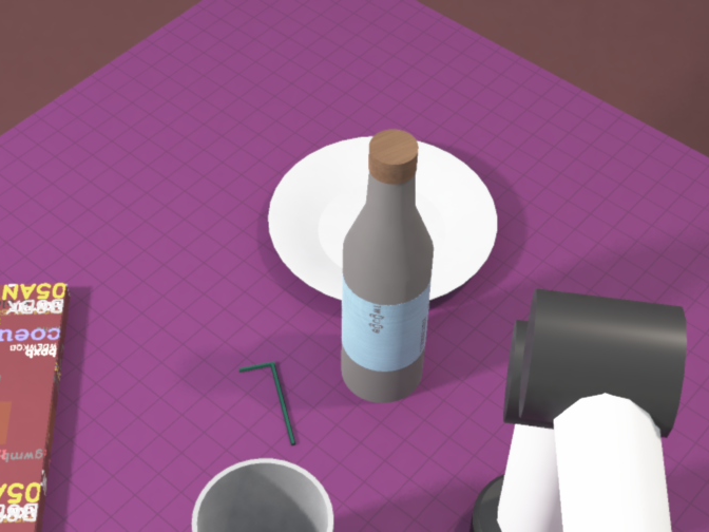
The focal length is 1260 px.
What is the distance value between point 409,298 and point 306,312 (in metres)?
0.16

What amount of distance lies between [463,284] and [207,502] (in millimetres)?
314

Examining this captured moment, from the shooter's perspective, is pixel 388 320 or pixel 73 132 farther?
pixel 73 132

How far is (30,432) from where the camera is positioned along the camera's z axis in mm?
877

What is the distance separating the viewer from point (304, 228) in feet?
3.32

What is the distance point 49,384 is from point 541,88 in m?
0.51

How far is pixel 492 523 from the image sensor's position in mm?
817

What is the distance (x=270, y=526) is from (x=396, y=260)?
19.4 cm

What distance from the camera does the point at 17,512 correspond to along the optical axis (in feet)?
2.75

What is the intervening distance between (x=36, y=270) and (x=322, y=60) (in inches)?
13.20

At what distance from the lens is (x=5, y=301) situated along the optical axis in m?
0.95

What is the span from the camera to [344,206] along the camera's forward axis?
1034 millimetres

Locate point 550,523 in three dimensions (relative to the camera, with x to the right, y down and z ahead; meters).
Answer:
(0.120, 0.158, 0.780)

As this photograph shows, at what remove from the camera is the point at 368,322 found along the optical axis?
2.777 feet

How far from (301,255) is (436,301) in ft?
0.36

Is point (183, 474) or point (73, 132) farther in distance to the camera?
point (73, 132)

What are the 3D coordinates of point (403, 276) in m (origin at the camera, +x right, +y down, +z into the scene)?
(0.031, 0.006, 0.810)

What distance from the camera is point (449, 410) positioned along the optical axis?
914mm

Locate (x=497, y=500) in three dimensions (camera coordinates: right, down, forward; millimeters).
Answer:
(93, 153, 827)

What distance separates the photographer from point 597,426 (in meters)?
0.53
